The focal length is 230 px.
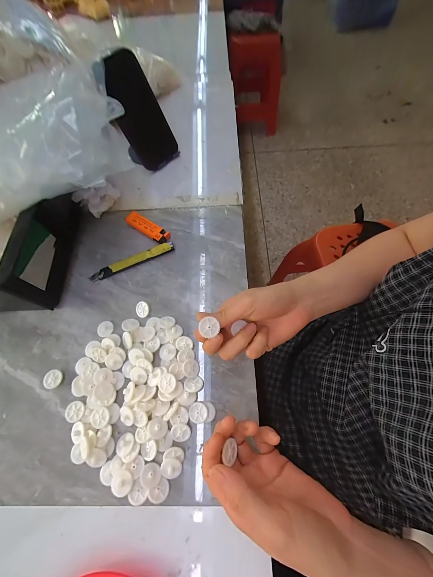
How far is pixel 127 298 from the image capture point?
0.330 meters

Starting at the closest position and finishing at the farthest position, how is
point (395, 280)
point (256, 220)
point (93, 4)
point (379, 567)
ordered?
1. point (379, 567)
2. point (395, 280)
3. point (93, 4)
4. point (256, 220)

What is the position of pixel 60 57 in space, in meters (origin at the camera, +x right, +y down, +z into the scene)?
(-0.262, -0.389, 0.380)

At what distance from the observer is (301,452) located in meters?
0.360

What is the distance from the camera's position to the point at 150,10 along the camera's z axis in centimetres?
105.9

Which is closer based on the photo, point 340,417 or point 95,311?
point 340,417

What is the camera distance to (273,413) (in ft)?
1.295

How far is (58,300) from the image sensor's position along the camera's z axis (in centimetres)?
33.2

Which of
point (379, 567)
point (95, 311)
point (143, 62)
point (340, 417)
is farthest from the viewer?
point (143, 62)

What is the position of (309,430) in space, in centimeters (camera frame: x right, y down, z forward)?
(13.9, 21.2, 33.6)

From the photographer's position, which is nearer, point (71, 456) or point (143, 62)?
point (71, 456)

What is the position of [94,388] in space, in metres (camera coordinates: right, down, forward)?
(-0.145, 0.118, 0.268)

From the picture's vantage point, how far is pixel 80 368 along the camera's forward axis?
0.949 feet

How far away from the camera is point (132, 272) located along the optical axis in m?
0.349

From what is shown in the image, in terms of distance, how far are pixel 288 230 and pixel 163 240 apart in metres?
1.096

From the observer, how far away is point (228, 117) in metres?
0.499

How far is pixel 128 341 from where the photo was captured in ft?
0.967

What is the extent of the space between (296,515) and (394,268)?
247 millimetres

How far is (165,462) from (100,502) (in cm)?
7.8

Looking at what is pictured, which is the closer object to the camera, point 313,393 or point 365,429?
point 365,429

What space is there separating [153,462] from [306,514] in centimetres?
15.6

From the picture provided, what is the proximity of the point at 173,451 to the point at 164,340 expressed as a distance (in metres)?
0.122

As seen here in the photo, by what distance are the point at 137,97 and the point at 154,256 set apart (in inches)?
10.47
